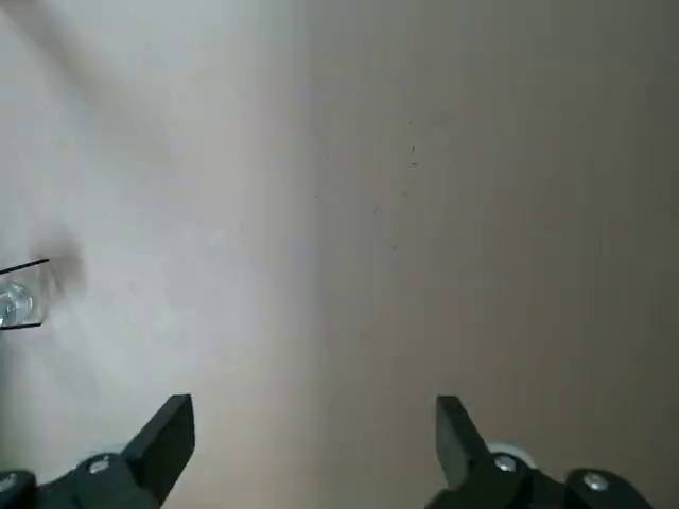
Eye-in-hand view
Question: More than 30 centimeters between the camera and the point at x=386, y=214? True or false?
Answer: true

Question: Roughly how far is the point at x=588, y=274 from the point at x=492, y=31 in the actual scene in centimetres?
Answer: 34.4 centimeters

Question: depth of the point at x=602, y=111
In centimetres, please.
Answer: 52.2 centimeters

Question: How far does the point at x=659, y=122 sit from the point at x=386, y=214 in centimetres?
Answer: 36.2 centimeters

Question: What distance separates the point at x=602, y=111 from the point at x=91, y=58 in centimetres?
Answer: 70.2 centimeters

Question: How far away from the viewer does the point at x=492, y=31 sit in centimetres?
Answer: 52.2 centimeters

